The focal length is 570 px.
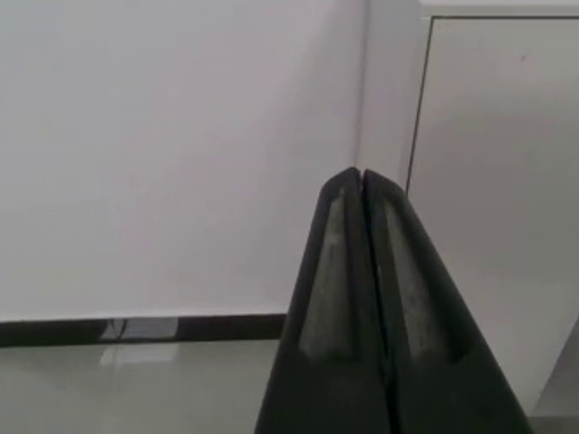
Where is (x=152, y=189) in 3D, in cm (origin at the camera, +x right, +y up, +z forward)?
(-20.3, 4.2, 85.4)

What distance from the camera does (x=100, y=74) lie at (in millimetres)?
736

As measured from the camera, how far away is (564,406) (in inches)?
32.61

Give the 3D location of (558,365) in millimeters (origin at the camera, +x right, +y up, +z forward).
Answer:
(429, -236, 880)

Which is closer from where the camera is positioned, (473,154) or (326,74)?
(473,154)

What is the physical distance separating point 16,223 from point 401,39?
665 millimetres

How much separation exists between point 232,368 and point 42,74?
0.582 m

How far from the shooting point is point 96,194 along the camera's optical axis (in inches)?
33.73

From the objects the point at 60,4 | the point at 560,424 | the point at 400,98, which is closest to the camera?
the point at 400,98

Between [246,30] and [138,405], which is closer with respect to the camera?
[246,30]

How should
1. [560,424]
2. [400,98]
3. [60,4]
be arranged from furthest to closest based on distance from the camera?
[560,424] > [60,4] > [400,98]

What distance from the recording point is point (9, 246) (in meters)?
0.915

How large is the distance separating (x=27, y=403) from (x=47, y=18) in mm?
647

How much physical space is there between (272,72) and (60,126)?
0.299m

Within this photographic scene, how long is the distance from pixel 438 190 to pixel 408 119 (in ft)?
0.305

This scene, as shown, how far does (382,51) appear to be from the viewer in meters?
0.609

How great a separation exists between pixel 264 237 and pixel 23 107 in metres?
0.394

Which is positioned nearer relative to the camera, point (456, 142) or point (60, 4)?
point (456, 142)

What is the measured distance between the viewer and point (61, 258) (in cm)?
93.7

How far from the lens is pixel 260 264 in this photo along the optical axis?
0.963 m

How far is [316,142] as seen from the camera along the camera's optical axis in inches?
31.99

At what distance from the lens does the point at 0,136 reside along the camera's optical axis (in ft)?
2.583

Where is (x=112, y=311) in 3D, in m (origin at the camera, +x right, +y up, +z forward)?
(-0.312, -0.167, 1.020)
